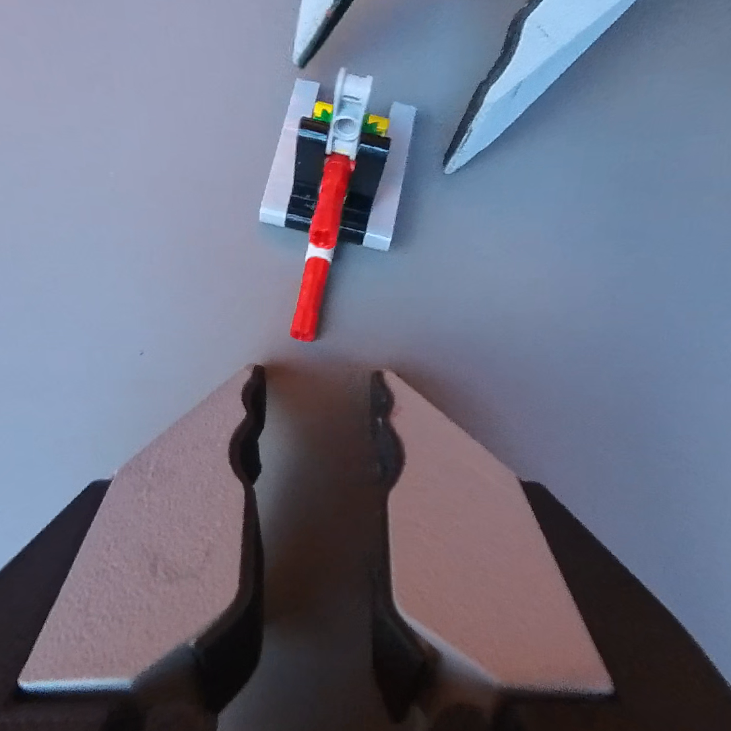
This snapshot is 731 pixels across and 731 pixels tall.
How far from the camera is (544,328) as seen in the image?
7.26 inches

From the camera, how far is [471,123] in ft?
0.591

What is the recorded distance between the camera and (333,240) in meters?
0.160

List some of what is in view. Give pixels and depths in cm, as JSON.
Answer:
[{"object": "plain grey desk", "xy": [24, 198], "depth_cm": 15.4}]

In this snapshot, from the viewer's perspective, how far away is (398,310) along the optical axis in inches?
6.81

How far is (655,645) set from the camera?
0.221 feet

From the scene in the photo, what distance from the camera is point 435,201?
191 millimetres
